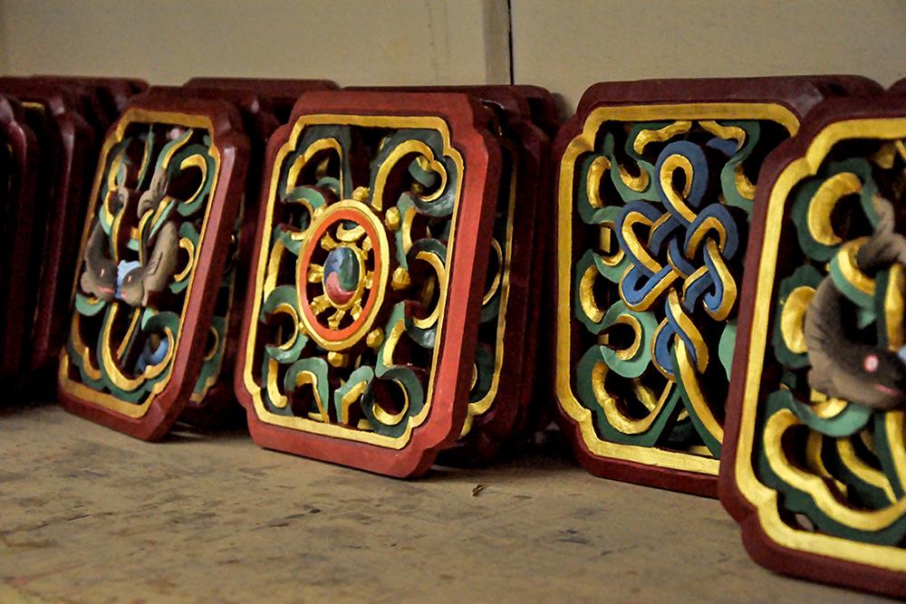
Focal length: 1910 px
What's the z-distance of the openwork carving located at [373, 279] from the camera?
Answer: Roughly 126.1 centimeters.
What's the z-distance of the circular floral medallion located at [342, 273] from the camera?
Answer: Roughly 127.9 centimeters.
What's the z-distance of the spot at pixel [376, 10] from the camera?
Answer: Roughly 148.0 centimeters.
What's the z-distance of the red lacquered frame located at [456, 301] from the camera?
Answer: Roughly 121.6 centimeters.
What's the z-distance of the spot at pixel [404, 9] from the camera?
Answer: Roughly 145.7 centimeters.
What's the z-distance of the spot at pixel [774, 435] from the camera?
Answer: Roughly 107.6 centimeters.
